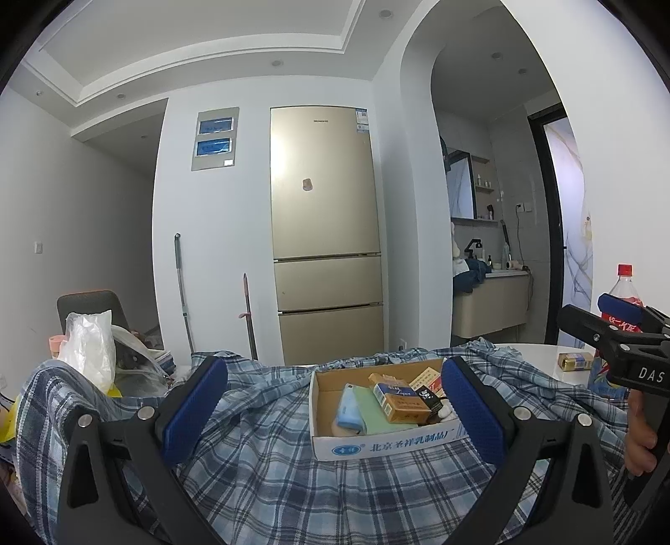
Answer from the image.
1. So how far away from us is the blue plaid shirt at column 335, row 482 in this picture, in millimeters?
Approximately 208 millimeters.
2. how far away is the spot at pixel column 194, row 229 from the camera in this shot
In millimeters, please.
1537 millimeters, roughly.
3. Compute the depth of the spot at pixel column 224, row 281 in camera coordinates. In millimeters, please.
Estimated at 1605 millimeters.
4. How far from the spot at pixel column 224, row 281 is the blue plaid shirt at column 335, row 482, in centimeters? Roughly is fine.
I'd say 160 centimeters.
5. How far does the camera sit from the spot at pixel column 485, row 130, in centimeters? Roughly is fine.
It's about 187 centimeters away.
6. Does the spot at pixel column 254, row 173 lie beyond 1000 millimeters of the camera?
yes
